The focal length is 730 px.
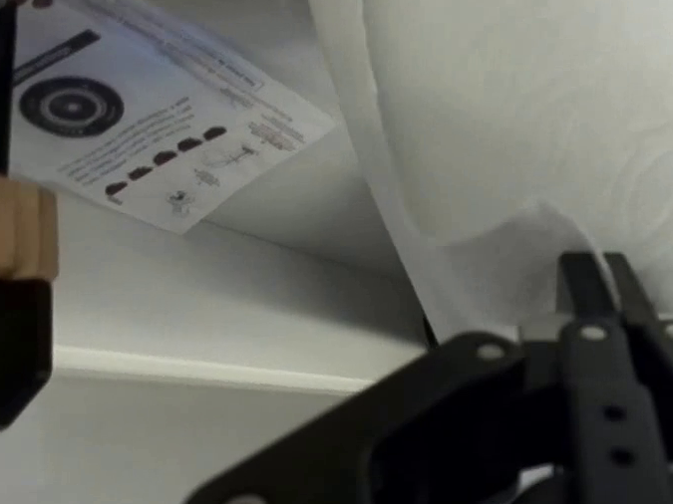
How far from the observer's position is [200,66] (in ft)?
1.19

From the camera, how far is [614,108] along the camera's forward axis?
18.2cm

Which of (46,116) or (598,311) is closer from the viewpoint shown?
(598,311)

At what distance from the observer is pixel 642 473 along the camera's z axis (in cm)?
8.1

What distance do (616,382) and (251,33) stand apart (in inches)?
11.56

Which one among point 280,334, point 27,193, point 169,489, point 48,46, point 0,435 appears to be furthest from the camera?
point 280,334

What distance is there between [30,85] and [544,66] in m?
0.25

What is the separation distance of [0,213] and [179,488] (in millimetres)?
224

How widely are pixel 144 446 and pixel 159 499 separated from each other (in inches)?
1.12

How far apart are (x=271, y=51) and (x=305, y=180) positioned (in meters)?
0.12

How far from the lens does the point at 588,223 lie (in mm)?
178

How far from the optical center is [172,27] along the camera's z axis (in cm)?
34.0

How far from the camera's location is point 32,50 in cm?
33.2

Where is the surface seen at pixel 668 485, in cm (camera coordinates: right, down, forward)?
(3.8, 2.7, 7.9)

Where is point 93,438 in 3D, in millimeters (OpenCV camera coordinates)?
(-118, 93, 394)

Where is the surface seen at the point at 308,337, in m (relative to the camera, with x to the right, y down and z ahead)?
(-0.018, 0.060, 0.531)

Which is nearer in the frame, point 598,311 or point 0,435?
point 598,311

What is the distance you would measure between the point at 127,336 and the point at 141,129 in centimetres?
11.2

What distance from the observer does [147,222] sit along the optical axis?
0.47 metres

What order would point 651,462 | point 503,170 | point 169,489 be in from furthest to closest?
point 169,489 → point 503,170 → point 651,462

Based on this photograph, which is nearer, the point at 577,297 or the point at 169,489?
the point at 577,297

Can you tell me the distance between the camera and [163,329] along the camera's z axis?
0.44 m

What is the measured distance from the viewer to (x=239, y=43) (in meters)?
0.36
